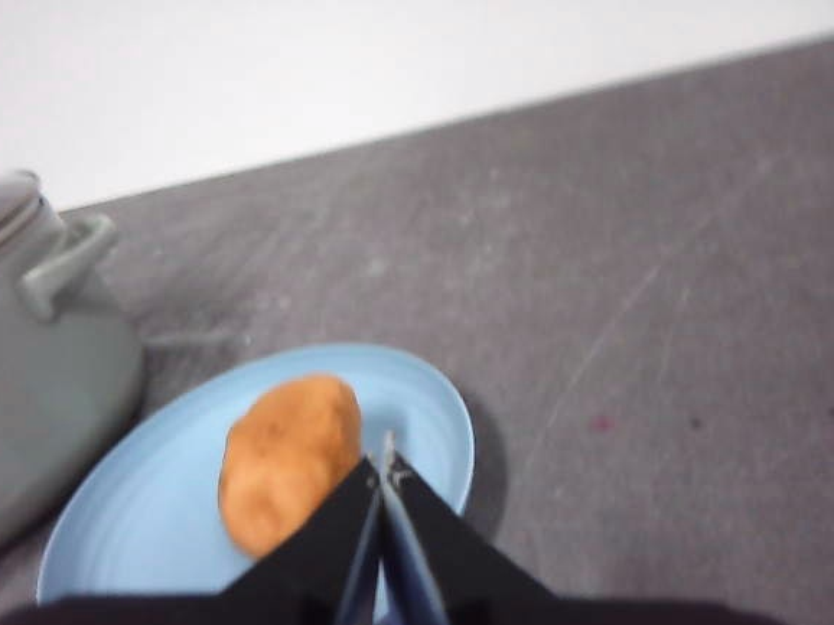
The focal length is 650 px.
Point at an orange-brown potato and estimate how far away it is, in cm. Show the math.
Position in the image: (293, 446)
Opposite edges: (224, 521), (349, 388)
Size in the image = sqrt((349 - 224)^2 + (521 - 388)^2) = 183 px
Real size ≈ 8.0 cm
Depth = focal length * real size / size in the image = 650 * 8.0 / 183 = 28.4 cm
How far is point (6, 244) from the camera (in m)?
0.322
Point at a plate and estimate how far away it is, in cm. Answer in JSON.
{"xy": [139, 530], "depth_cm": 31.2}
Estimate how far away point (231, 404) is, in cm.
36.9
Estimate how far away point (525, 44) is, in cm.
68.6
